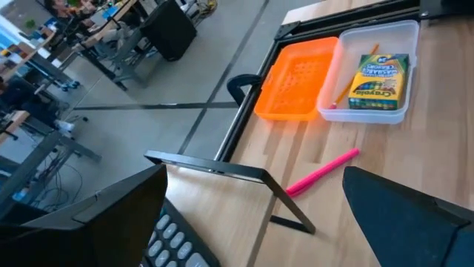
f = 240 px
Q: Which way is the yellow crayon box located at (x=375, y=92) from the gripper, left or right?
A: right
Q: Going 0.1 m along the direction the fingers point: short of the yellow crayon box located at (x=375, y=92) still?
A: yes
